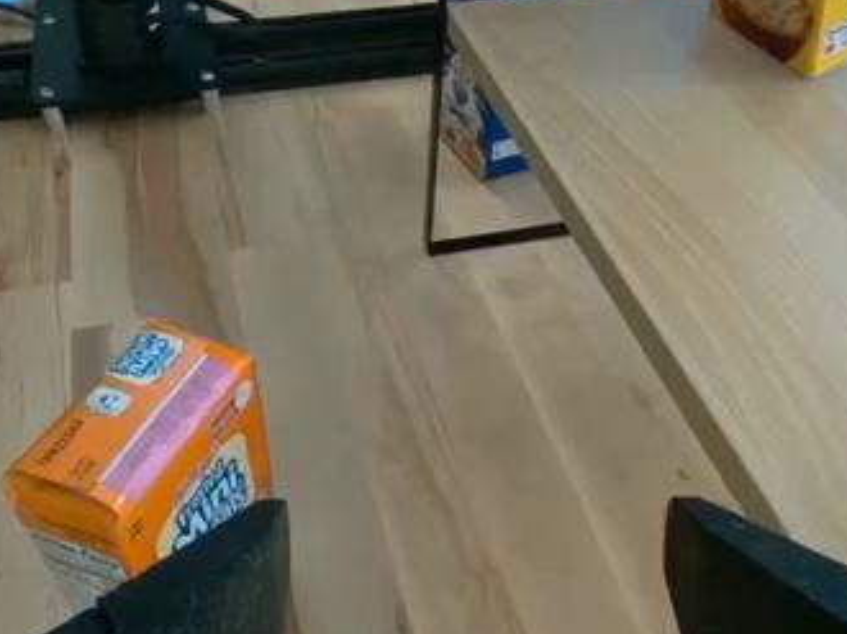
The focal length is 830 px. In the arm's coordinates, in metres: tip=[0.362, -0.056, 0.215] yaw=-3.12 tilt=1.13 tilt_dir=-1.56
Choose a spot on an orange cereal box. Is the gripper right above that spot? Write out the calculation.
Orange cereal box: pixel (139, 450)
Going straight down, the gripper lands: below the image
Gap right in the image ~ -0.085 m
Gap up in the image ~ 0.090 m
Image right, in the arm's axes = (cos(yaw), sin(yaw)) = (cos(-3.12), sin(-3.12)) = (-1.000, -0.022)
Image up, in the arm's axes = (-sin(yaw), cos(yaw)) = (0.022, -1.000)
Move = gap right * image right + gap up * image up = -0.085 * (-1.000, -0.022) + 0.090 * (0.022, -1.000) = (0.087, -0.088) m
Goal = tip + move = (0.362, -0.056) + (0.087, -0.088) = (0.449, -0.144) m
Distance to move = sqrt(0.087**2 + (-0.088)**2) = 0.124 m
Lined up (within 0.02 m)? 0.124 >= 0.02, so no
